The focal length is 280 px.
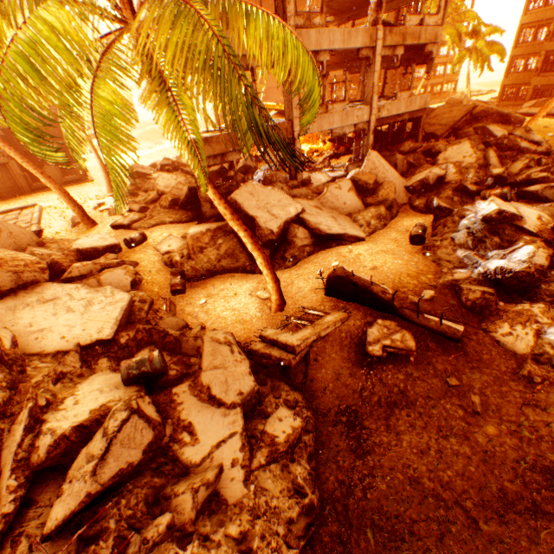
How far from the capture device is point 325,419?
5961 millimetres

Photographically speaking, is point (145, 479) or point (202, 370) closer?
point (145, 479)

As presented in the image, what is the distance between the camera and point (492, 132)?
15.8m

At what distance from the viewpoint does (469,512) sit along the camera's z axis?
442cm

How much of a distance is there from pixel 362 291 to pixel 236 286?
447 centimetres

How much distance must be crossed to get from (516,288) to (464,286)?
1.26m

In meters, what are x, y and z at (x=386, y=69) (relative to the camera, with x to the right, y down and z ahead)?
(7.23, -13.68, 18.28)

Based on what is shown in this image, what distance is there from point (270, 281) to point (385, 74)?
18771mm

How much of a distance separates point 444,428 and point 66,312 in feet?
32.6

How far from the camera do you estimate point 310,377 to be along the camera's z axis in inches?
264

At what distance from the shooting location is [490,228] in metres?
8.80

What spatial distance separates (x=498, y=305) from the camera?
734cm

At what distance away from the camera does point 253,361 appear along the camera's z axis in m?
6.61

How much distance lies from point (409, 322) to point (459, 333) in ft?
3.70

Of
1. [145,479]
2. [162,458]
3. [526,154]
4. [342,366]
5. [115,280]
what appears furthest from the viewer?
[526,154]

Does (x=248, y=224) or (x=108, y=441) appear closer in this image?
(x=108, y=441)

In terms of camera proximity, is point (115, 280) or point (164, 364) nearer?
point (164, 364)

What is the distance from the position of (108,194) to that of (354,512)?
2438cm

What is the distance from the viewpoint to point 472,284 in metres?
8.16

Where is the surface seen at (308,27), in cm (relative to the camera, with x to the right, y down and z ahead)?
(125, -985, 1092)

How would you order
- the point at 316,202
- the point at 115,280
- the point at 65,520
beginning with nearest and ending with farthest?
the point at 65,520, the point at 115,280, the point at 316,202

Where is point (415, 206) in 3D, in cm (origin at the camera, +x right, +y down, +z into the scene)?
(634, -324, 1273)

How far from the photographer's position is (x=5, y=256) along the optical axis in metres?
8.28
